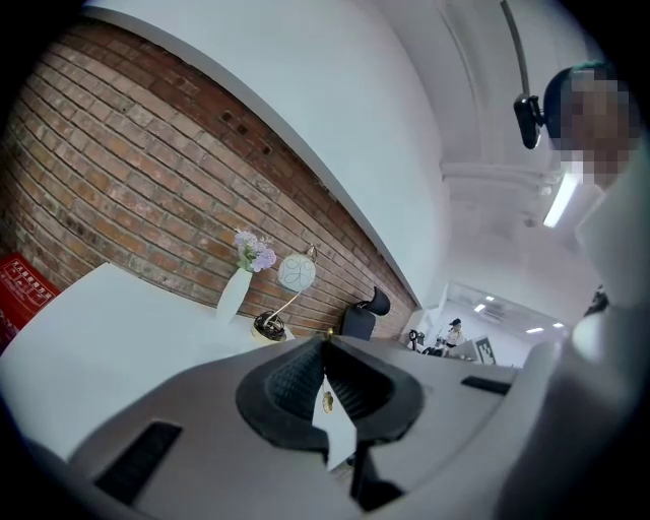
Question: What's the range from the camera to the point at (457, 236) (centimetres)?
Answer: 256.6 centimetres from the camera.

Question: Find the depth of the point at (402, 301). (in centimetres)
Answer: Estimated at 190.7 centimetres.

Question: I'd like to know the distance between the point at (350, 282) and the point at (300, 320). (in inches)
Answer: I'd say 16.7 inches.

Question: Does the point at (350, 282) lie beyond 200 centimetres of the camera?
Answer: No

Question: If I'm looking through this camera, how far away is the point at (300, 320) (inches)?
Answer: About 33.0 inches from the camera.

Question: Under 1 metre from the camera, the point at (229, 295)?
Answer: Yes

